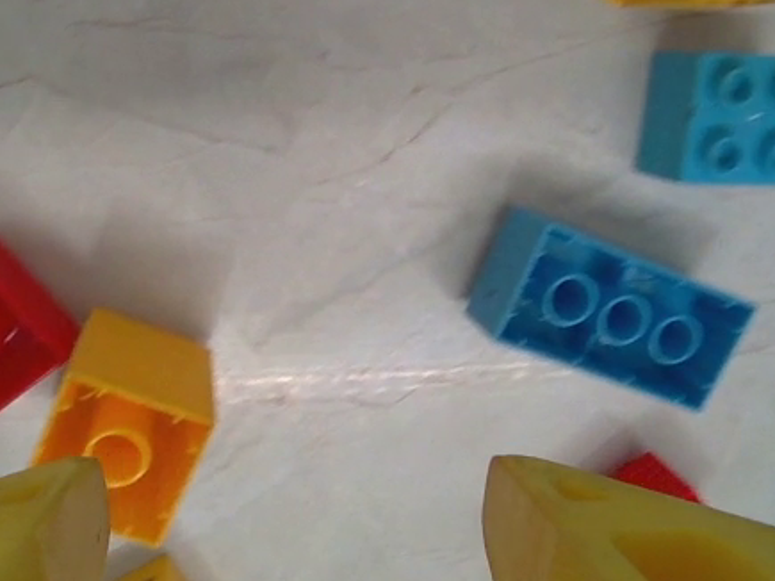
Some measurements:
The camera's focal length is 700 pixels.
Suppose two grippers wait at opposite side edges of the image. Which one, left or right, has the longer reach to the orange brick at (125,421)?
right

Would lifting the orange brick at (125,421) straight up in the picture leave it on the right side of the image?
no

